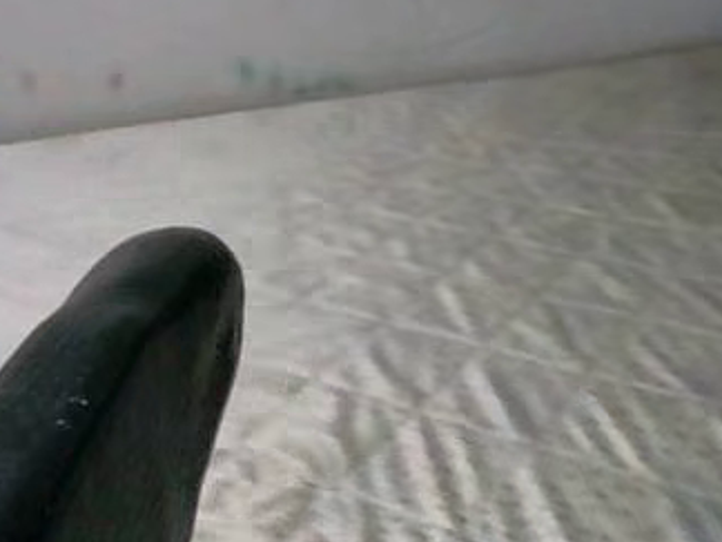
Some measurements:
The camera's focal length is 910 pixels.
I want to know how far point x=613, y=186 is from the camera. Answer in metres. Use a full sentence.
Point x=613, y=186 is at a depth of 0.980 m.
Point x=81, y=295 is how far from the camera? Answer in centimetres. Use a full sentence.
The camera sees point x=81, y=295 at a depth of 8.6 cm.
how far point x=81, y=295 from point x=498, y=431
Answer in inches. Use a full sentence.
Taking depth into account, point x=81, y=295 and point x=498, y=431 are 22.8 in apart.
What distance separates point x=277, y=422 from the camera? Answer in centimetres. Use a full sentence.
Measured from the camera, point x=277, y=422 is 68.5 cm away.
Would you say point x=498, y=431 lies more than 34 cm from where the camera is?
yes
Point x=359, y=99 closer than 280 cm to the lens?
yes
